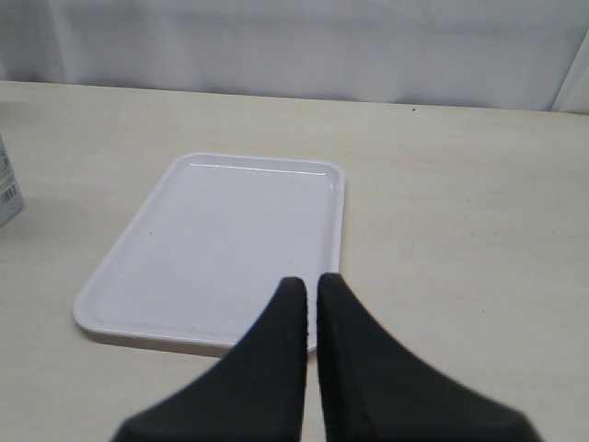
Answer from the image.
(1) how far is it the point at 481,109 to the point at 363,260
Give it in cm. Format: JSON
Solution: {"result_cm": 41}
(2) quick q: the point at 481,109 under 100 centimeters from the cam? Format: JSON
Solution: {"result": true}
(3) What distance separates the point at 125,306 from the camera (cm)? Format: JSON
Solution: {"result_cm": 36}
